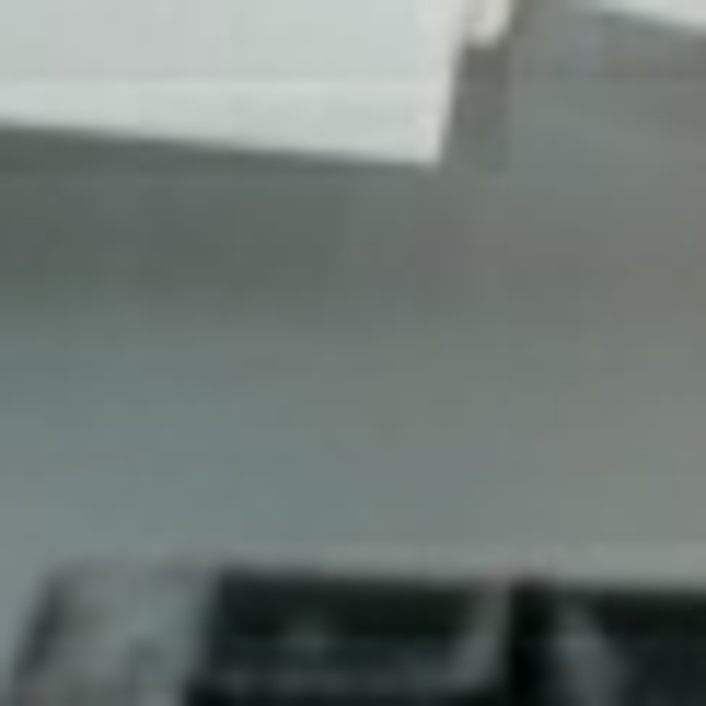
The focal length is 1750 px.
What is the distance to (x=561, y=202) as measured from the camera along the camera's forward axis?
6.21 inches

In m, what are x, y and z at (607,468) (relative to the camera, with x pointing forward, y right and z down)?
(0.169, 0.025, 0.011)

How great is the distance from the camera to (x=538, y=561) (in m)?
0.175

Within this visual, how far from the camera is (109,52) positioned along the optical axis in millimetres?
128

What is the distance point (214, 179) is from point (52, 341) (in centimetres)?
2.4

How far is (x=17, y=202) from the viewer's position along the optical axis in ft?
0.536

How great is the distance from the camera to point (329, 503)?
0.174 meters

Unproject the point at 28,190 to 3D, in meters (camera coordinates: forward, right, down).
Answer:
(0.163, -0.029, -0.015)

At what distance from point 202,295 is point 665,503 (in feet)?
0.162

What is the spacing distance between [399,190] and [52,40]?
40mm

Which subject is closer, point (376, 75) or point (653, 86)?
point (376, 75)

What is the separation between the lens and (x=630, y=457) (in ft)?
0.552

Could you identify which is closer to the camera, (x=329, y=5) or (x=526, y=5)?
(x=329, y=5)

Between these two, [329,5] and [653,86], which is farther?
[653,86]

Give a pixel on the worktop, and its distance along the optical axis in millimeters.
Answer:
(260,376), 169 millimeters

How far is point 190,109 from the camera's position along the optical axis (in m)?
0.129

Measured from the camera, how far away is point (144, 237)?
16.4 centimetres

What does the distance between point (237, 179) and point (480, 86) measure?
2.4cm
